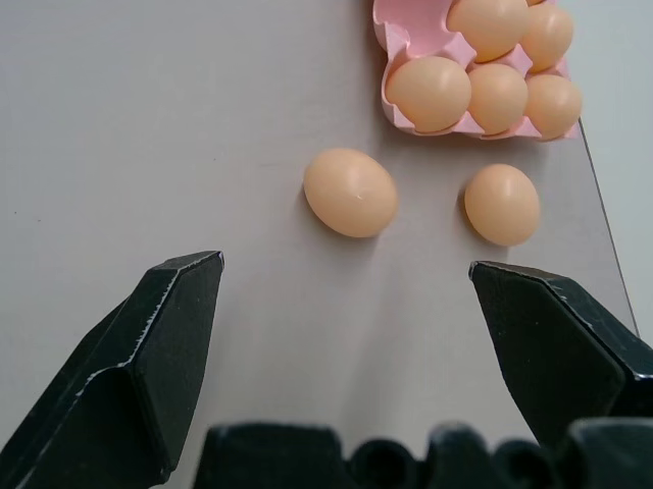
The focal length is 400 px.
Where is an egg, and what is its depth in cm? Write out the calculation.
Pixel: (350, 191)
Edge pixels: (315, 157), (385, 226)
Size in the image = √((385 − 315)² + (226 − 157)²) = 98 px
Actual size ≈ 4.5 cm
Depth = focal length × actual size ÷ size in the image = 400 × 4.5 ÷ 98 = 18.4 cm
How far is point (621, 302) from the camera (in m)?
0.264
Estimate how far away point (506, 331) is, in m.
0.087
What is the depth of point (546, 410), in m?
0.073
